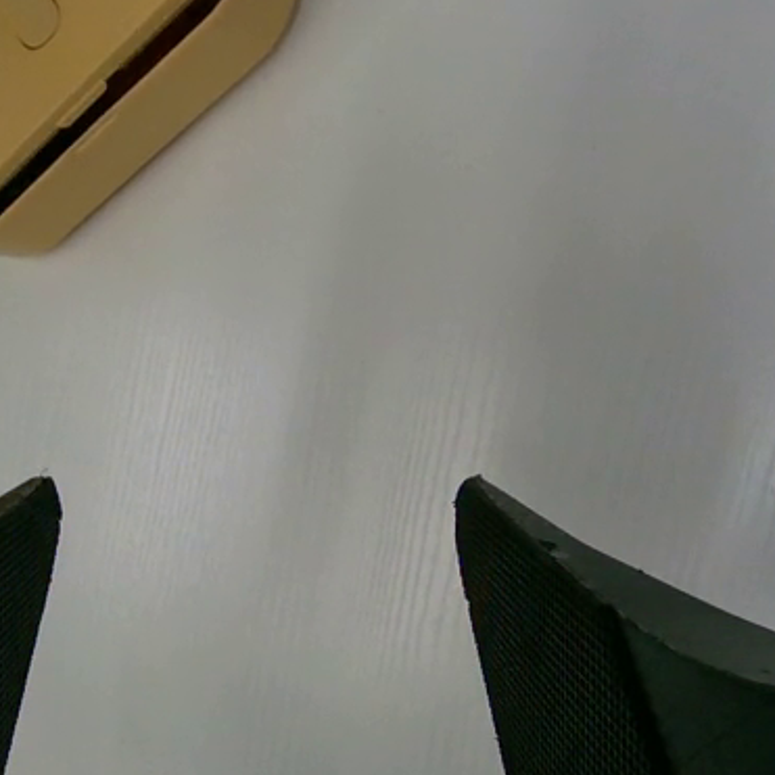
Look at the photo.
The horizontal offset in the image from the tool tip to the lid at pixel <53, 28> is 75mm left.
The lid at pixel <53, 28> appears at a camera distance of 294mm.
